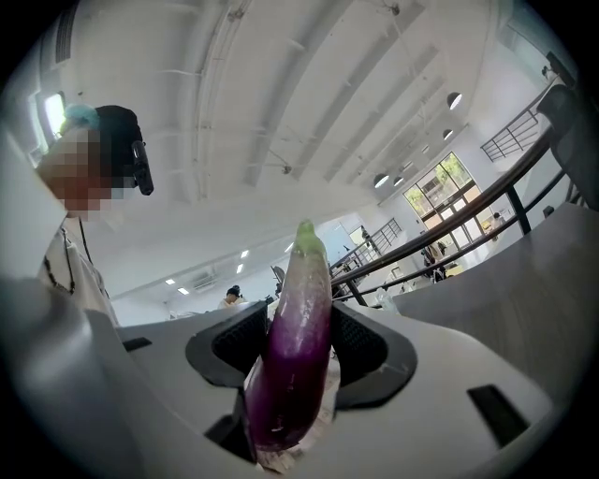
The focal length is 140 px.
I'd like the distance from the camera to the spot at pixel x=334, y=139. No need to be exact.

11 feet.

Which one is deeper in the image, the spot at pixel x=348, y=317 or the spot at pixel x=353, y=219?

The spot at pixel x=353, y=219.

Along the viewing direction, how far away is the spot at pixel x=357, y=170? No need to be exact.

16 feet.

